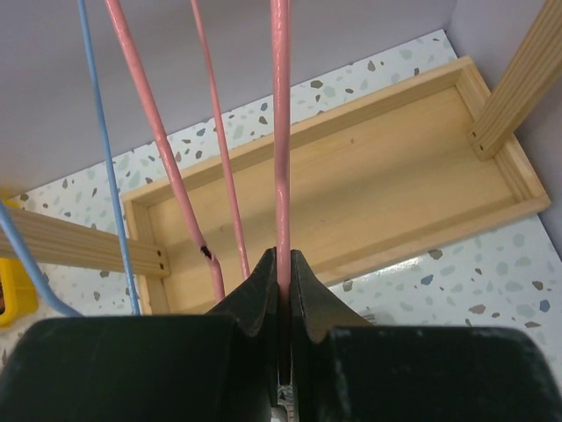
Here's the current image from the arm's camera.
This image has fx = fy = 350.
Estimate the camera's range to the spot at 477,183.
[A] 35.0 centimeters
[B] 49.3 centimeters
Answer: [B] 49.3 centimeters
How far is it from the spot at 380,323 over to the spot at 523,224?
[A] 35.5 centimeters
[B] 52.2 centimeters
[C] 24.2 centimeters
[D] 16.4 centimeters
Answer: [C] 24.2 centimeters
How distant is the spot at 254,294 from the spot at 449,240?
[A] 19.4 centimeters
[B] 4.3 centimeters
[C] 41.1 centimeters
[D] 9.2 centimeters
Answer: [C] 41.1 centimeters
Depth to the spot at 422,19, please.
[A] 112.0 centimeters
[B] 77.3 centimeters
[C] 53.4 centimeters
[D] 162.2 centimeters
Answer: [C] 53.4 centimeters
Estimate how far from the lens the spot at 48,127 is.
[A] 53.2 centimeters
[B] 82.8 centimeters
Answer: [A] 53.2 centimeters
Determine the distance from the spot at 477,183 to the spot at 48,127.
[A] 117.8 centimeters
[B] 383.3 centimeters
[C] 212.5 centimeters
[D] 65.3 centimeters
Answer: [D] 65.3 centimeters
Is the spot at 380,323 nearer to the camera than the spot at 254,294, or the other way round?
[A] the spot at 254,294
[B] the spot at 380,323
Answer: [A] the spot at 254,294
